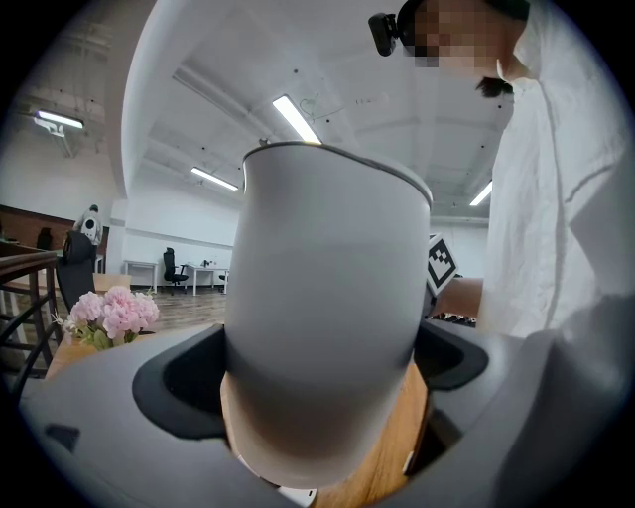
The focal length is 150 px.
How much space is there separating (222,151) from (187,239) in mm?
2666

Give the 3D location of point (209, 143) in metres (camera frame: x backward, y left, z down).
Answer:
(-2.403, 2.391, -2.384)

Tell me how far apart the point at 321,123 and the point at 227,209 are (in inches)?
159.62

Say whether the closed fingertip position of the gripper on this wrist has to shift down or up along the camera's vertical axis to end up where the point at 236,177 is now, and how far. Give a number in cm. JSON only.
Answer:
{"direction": "up", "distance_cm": 216.3}

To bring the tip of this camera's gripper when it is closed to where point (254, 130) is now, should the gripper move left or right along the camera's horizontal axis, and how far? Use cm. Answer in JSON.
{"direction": "left", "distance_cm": 119.0}

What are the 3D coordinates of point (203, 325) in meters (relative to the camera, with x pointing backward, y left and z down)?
(-1.896, 1.837, 1.172)

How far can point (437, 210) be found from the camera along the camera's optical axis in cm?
390.5

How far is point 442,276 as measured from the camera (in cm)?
17.0

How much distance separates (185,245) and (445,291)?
5.23m

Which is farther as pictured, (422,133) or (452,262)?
(422,133)

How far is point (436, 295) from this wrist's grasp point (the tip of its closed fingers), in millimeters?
154

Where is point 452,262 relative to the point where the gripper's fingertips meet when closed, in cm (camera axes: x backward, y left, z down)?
(-6.6, -18.6, -3.9)

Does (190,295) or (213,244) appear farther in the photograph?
(213,244)

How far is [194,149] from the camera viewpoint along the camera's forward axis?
242.0 centimetres

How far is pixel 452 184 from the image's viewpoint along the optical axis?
3372mm

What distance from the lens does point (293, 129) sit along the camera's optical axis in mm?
2371

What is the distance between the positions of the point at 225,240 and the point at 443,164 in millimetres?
6794

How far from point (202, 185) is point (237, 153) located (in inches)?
66.49

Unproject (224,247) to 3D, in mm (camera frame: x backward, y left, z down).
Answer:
(-4633, 3238, -166)

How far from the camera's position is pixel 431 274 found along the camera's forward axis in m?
0.17

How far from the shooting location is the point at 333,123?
2229 mm

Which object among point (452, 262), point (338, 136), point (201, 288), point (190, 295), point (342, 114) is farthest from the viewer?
point (201, 288)

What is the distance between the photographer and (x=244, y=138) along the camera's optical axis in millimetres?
2448

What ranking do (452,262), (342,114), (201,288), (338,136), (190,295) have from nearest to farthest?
(452,262) < (342,114) < (338,136) < (190,295) < (201,288)

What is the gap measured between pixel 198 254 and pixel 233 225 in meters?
1.54

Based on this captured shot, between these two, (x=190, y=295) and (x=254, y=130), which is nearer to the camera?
(x=254, y=130)

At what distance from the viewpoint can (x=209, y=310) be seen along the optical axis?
2560 millimetres
